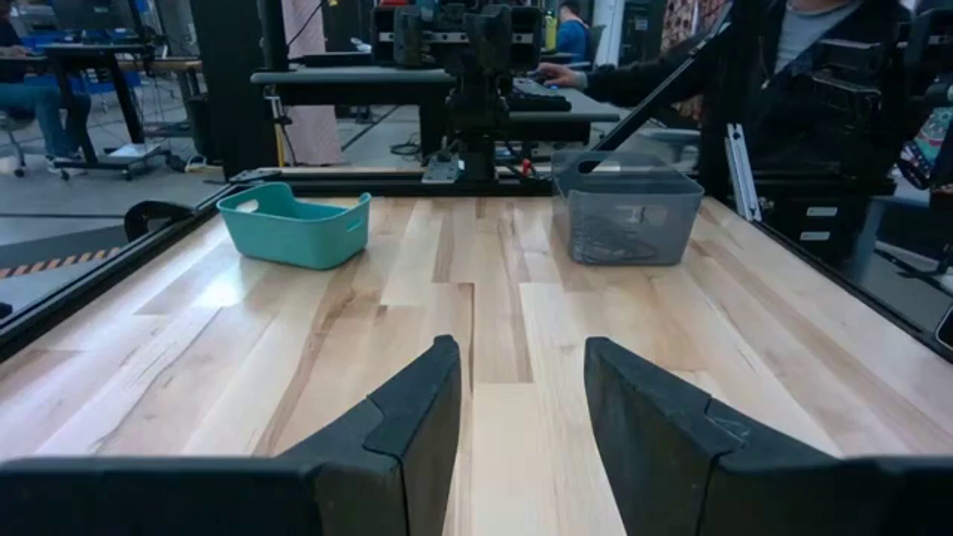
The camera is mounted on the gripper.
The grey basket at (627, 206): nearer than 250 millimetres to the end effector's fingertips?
Nope
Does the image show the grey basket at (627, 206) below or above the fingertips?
Above
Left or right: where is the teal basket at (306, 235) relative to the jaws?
Left
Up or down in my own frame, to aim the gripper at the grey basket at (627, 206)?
Down
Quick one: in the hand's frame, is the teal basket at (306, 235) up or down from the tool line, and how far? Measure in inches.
2.9 inches down
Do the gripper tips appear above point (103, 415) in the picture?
Yep
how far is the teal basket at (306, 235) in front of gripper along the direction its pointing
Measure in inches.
14.5 inches
